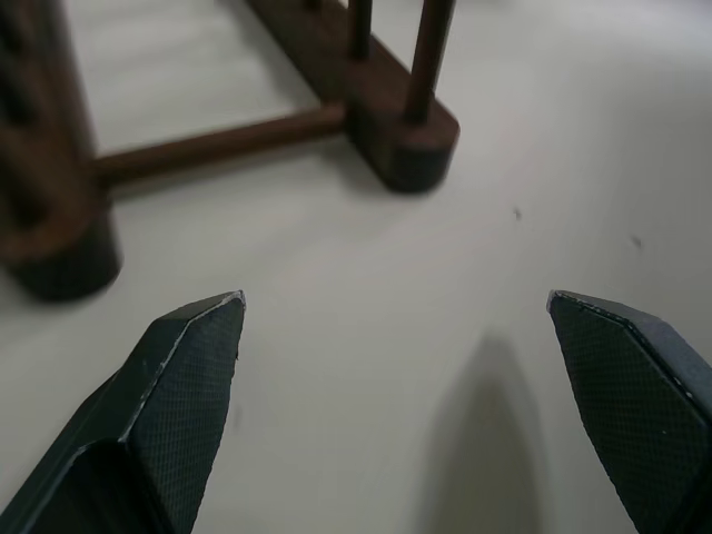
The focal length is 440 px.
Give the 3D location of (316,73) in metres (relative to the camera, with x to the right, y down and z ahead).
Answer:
(-0.015, -0.075, 0.170)

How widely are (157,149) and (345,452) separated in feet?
0.332

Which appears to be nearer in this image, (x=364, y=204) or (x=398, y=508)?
(x=398, y=508)

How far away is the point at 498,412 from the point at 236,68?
0.166 metres

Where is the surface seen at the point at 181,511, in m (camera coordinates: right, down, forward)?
(-0.026, 0.037, 0.066)

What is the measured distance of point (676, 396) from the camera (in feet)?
0.199

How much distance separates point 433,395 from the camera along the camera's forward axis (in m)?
0.105

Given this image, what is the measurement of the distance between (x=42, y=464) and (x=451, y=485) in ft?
0.245

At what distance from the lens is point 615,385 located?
75mm

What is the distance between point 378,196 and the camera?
144 millimetres

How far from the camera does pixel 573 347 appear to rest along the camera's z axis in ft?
0.293

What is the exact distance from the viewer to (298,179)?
0.146 metres

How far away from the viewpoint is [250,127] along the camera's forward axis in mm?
142

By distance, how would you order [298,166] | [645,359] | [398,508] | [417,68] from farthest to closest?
1. [298,166]
2. [417,68]
3. [398,508]
4. [645,359]

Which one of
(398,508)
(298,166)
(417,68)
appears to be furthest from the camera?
(298,166)

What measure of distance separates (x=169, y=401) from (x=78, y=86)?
5.80 inches

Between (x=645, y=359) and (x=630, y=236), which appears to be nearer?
(x=645, y=359)

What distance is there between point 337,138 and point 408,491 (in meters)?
0.118

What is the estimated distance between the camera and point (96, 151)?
14.6cm

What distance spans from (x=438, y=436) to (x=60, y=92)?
154 millimetres

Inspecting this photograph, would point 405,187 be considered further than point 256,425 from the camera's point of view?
Yes

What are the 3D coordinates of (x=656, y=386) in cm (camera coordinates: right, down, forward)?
(4.5, 1.8, 6.5)

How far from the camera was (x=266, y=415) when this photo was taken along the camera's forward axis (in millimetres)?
97
